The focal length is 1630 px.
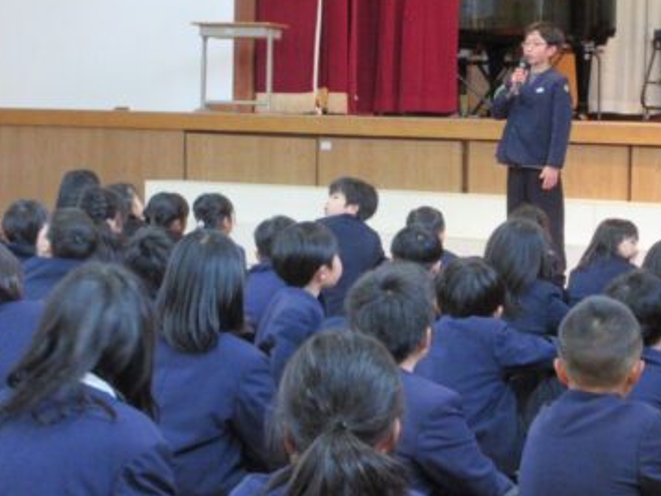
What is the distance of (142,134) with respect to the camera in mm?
10438

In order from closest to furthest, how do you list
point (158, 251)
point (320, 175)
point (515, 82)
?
1. point (158, 251)
2. point (515, 82)
3. point (320, 175)

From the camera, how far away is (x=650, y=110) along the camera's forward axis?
12340 mm

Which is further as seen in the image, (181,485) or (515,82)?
(515,82)

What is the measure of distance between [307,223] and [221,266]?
0.93 m

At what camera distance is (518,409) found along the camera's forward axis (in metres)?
3.93

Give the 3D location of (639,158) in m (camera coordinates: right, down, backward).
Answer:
(1.67, -0.48, -8.71)

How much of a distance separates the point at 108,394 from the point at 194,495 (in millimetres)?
1026

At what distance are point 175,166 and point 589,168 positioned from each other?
109 inches

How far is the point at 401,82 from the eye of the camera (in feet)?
35.0

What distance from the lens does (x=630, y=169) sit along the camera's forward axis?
8746 millimetres

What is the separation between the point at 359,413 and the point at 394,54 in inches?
341

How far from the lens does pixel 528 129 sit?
7.01 m

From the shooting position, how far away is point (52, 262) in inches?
171

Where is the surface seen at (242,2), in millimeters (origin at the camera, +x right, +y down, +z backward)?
(-567, -1579, -10558)

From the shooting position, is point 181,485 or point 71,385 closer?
point 71,385

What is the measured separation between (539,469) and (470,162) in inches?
243

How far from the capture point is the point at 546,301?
4.21m

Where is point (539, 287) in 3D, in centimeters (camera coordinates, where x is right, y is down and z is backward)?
(54, 10, -424)

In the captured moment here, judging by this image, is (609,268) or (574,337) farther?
(609,268)

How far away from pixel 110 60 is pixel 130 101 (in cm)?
35

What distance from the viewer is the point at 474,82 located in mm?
12543

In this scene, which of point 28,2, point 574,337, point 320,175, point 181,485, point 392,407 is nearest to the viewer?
point 392,407
